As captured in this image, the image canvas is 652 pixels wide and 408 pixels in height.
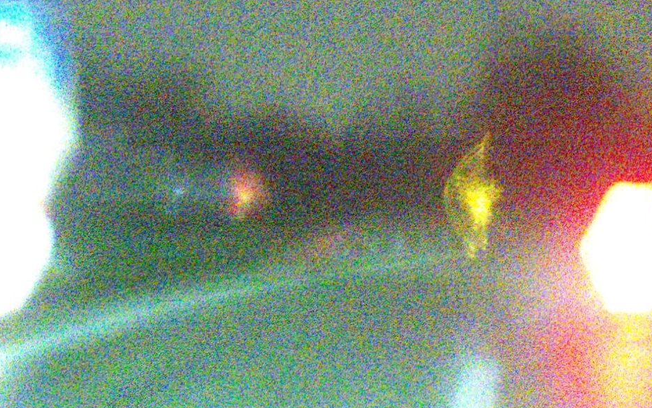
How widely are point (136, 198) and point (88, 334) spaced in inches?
59.6

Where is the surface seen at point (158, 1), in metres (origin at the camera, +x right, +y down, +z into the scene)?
(-1.77, -2.13, 25.48)

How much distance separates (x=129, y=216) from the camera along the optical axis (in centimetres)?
2550

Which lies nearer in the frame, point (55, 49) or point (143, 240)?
point (143, 240)

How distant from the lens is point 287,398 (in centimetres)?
1824

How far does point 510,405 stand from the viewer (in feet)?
57.9

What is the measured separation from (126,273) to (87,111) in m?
3.51

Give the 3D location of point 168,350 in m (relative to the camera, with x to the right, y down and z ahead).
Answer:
(-1.67, 1.55, 25.43)

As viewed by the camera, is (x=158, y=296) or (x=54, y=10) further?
(x=54, y=10)

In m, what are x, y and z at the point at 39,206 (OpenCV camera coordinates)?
(-3.04, 0.03, 25.44)

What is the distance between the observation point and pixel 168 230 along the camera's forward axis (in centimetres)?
2559

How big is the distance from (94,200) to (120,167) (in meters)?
2.90

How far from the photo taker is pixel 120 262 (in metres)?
25.5

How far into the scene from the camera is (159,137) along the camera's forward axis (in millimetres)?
25582

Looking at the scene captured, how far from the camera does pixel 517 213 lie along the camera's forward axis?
53.7m

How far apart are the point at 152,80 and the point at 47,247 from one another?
384 centimetres

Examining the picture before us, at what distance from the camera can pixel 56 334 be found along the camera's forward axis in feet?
83.3

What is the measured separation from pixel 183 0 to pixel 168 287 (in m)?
4.22

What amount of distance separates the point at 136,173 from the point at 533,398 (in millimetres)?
8130

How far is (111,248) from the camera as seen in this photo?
25.4 metres
